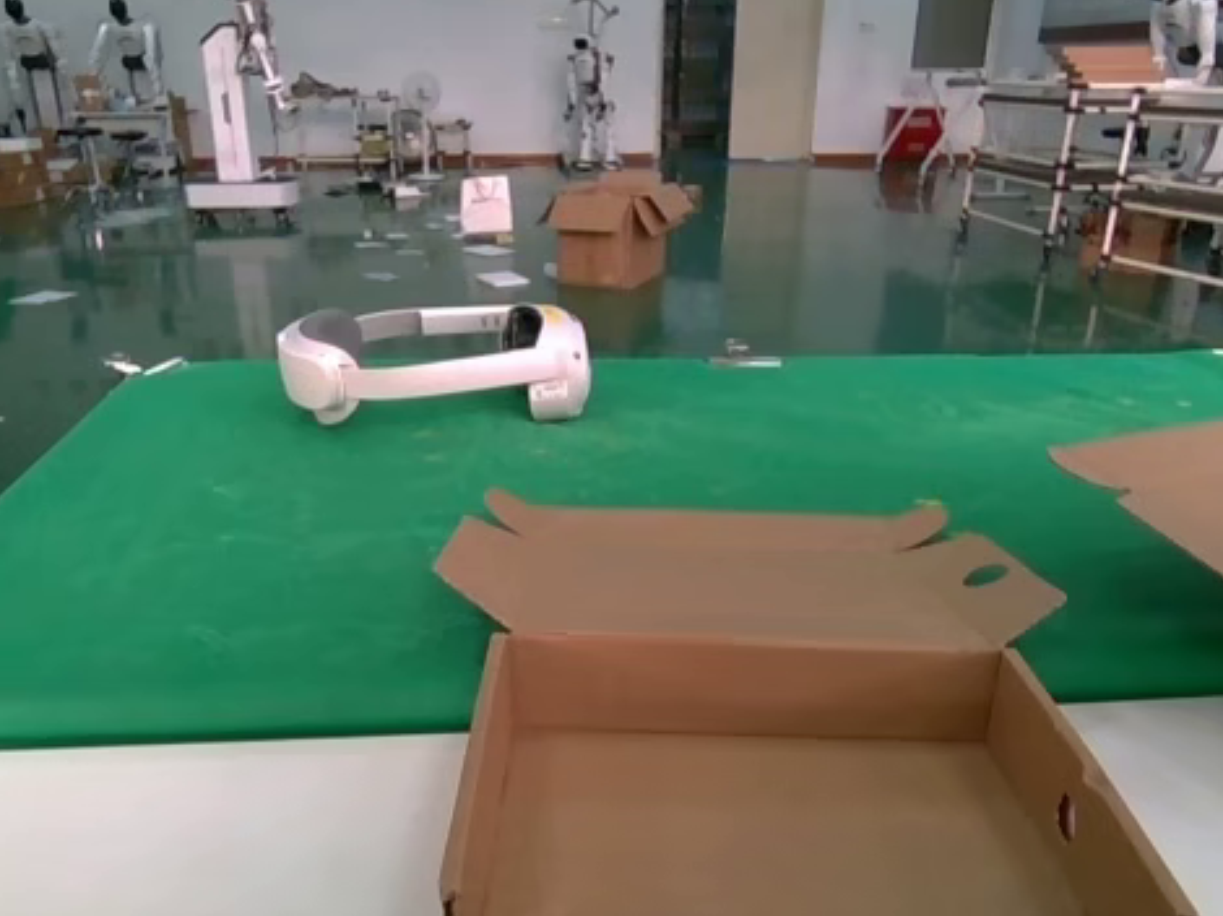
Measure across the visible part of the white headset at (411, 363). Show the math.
True size ~ 26.7 cm
Edges: (279, 365), (589, 362)
Size in pixels = sqrt((589 - 279)**2 + (365 - 362)**2) = 310 px
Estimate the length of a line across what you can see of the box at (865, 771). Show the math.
True size ~ 23.4 cm
Edges: (466, 759), (1105, 779)
Size in pixels = sqrt((1105 - 466)**2 + (779 - 759)**2) = 639 px
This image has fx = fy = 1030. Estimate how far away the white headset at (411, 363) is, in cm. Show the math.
Depth = focal length * true size / size in pixels = 1030 * 26.7 / 310 = 88.7 cm
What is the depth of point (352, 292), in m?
4.150
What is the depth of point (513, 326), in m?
0.966
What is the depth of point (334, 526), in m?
0.718
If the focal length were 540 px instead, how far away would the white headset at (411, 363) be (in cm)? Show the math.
Depth = focal length * true size / size in pixels = 540 * 26.7 / 310 = 46.5 cm
